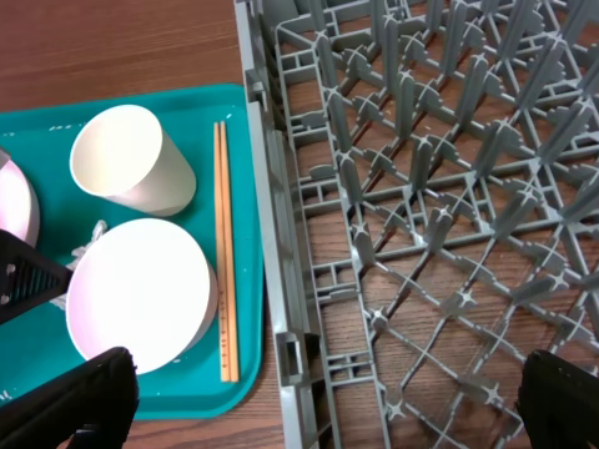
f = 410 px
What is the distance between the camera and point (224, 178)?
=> About 0.384 m
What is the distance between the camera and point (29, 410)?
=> About 0.067 m
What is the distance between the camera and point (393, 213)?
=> About 0.311 m
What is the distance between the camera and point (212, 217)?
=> About 0.378 m
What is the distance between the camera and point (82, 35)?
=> About 0.493 m
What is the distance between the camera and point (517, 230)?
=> About 0.304 m
